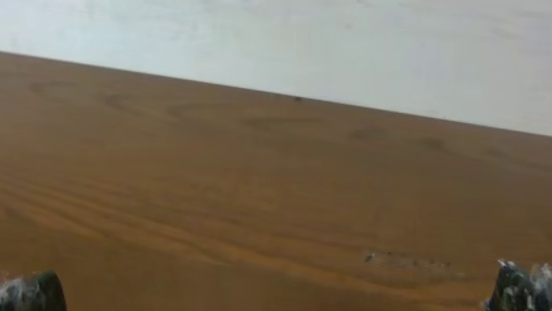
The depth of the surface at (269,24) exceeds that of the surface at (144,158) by 13.0 centimeters.
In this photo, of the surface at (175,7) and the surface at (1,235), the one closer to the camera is the surface at (1,235).
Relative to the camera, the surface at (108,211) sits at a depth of 37.1 centimeters.
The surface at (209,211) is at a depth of 38.3 centimeters.
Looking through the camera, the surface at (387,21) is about 54.9 centimeters away.
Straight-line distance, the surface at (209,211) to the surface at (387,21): 34.4 centimeters.
